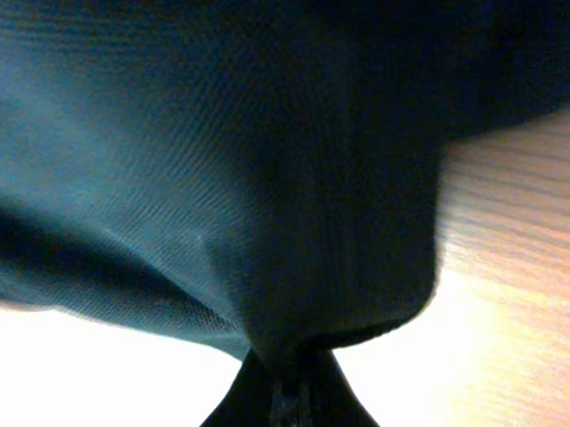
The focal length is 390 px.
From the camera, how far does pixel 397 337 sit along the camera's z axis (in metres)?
0.12

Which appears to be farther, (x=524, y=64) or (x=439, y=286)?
(x=439, y=286)

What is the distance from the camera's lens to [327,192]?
0.314 feet

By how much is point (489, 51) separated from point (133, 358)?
0.17 m

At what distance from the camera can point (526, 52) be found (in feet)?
0.24

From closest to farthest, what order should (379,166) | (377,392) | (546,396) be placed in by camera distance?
1. (379,166)
2. (546,396)
3. (377,392)

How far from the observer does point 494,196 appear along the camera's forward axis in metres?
0.09

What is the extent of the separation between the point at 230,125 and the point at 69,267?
9.8 cm

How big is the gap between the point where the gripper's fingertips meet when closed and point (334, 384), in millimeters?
33

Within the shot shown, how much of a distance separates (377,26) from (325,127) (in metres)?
0.02

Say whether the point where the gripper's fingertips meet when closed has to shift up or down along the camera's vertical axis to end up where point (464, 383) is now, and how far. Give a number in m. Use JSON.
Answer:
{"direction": "down", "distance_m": 0.022}

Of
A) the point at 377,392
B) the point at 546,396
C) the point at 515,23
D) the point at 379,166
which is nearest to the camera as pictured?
the point at 515,23

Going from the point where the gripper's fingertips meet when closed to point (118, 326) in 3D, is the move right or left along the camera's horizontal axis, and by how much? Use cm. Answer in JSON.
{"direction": "left", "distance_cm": 6.9}

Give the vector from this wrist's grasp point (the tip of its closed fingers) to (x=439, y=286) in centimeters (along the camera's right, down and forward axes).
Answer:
(4.2, -1.4, 1.2)

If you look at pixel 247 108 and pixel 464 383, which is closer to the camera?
pixel 247 108

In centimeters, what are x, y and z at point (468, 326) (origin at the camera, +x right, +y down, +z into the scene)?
(5.4, 3.3, 11.2)

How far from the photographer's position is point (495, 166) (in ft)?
0.28

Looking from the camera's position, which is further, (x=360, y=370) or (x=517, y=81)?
(x=360, y=370)

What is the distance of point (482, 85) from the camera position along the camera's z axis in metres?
0.08

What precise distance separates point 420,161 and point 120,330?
135 millimetres

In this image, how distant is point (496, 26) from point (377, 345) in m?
0.10

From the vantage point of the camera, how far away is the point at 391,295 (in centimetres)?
11.1

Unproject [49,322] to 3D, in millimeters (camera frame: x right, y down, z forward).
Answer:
(-104, 48, 172)

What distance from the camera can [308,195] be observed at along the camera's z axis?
0.314 feet

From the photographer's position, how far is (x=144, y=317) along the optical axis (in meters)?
0.14

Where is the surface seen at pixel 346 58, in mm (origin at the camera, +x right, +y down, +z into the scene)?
(13, -32, 80)

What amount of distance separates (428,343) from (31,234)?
0.15 metres
